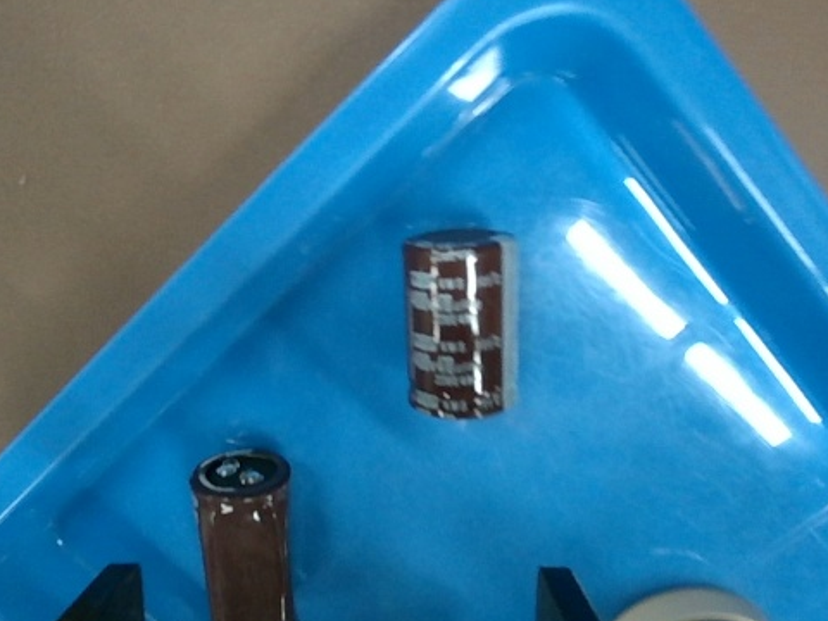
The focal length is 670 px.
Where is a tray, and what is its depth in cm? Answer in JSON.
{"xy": [715, 425], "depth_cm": 20.4}
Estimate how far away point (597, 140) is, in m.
0.179
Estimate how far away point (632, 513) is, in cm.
21.5
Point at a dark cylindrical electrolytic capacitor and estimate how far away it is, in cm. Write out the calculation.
Position in the image: (240, 489)
Edge pixels: (204, 560), (289, 556)
Span in the image = √((289 − 204)² + (560 − 556)²) = 85 px
Real span ≈ 2.4 cm
Depth = focal length × real span ÷ span in the image = 670 × 2.4 ÷ 85 = 18.9 cm
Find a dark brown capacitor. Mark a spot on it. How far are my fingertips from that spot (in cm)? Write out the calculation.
Where the fingertips would meet: at (339, 603), depth ≈ 16.4 cm
Dark brown capacitor: at (463, 273), depth ≈ 16.2 cm
Ahead = object depth − fingertip depth = 16.2 − 16.4 = -0.2 cm
Right of the fingertips ≈ 3.0 cm
Down from the fingertips ≈ -8.1 cm
Straight-line distance = √(ahead² + right² + down²) = √((-0.2)² + 3.0² + (-8.1)²) = 8.6 cm
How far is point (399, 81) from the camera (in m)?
0.146
